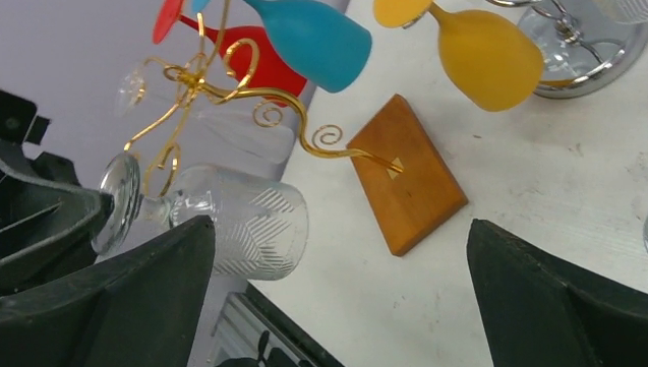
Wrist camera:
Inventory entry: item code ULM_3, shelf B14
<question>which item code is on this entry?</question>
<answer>The item code is ULM_3.</answer>
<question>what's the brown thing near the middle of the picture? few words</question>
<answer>wooden base of the gold rack</answer>
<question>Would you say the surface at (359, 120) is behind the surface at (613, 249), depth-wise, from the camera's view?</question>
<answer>Yes</answer>
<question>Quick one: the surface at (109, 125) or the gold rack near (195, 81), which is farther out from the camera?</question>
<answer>surface at (109, 125)</answer>
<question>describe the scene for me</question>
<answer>A gold rack with curled arms stands on a white surface, with red, blue and yellow wine glasses and a clear one around it. Black gripper parts come in from the left and bottom edges. Part of a chrome stand shows at the top right.</answer>
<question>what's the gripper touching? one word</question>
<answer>Glass</answer>
